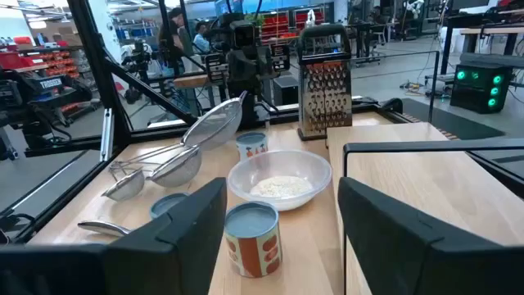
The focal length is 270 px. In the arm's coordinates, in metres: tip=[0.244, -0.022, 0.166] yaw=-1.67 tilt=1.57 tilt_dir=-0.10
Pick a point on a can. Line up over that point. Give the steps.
Can: pixel (251, 217)
Spot straight below the gripper: below the picture
Offset right in the picture ≈ -0.038 m
Offset up in the picture ≈ 0.160 m
Picture right, in the arm's axes = (cos(yaw), sin(yaw)) = (cos(-1.67), sin(-1.67)) = (-0.099, -0.995)
Picture up, in the arm's axes = (-sin(yaw), cos(yaw)) = (0.995, -0.099)
Move = offset right × picture right + offset up × picture up = -0.038 × (-0.099, -0.995) + 0.160 × (0.995, -0.099) = (0.163, 0.022) m
Target = tip + move = (0.244, -0.022) + (0.163, 0.022) = (0.407, 0.000) m
Length of the move = √(0.163² + 0.022²) = 0.164 m
Lined up to begin with (within 0.02 m)? 0.164 ≥ 0.02, so no
